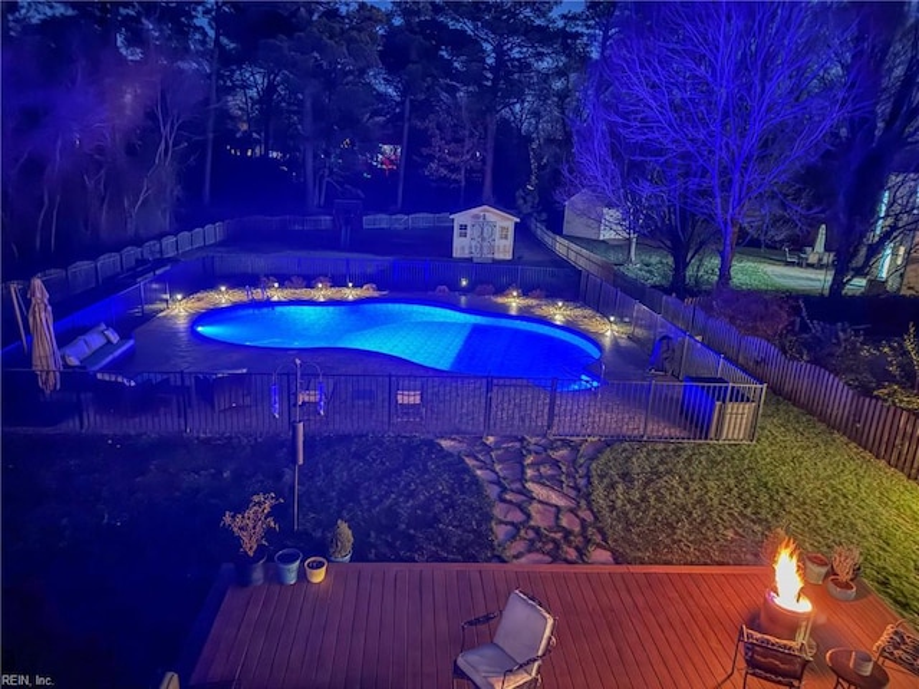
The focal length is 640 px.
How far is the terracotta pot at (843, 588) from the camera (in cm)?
740.8
